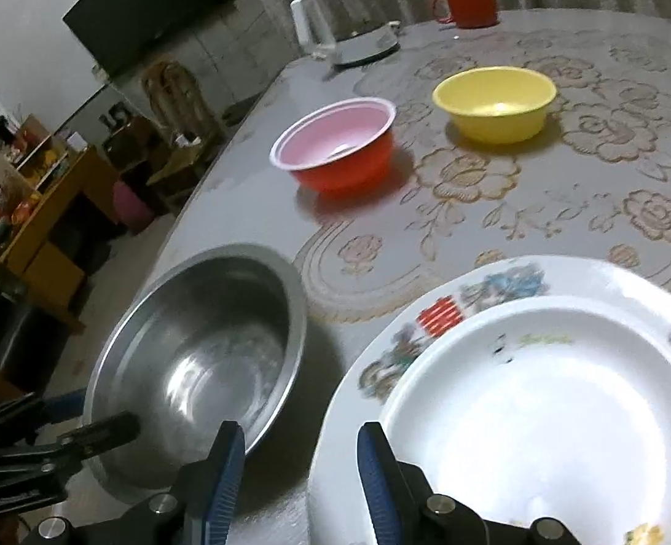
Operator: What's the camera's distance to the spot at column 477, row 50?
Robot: 0.474 metres.
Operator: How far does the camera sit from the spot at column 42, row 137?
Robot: 2.298 metres.
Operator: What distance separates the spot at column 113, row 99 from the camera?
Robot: 2.100 metres.
